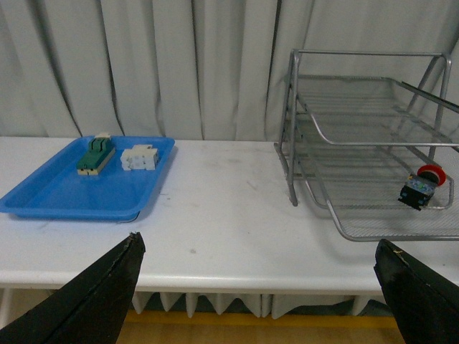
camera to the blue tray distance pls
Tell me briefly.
Roughly 56.8 cm from the viewpoint.
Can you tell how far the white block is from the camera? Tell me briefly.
Approximately 64.7 cm.
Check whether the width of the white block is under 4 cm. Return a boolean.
False
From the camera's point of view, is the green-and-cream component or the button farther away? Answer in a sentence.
I think the green-and-cream component.
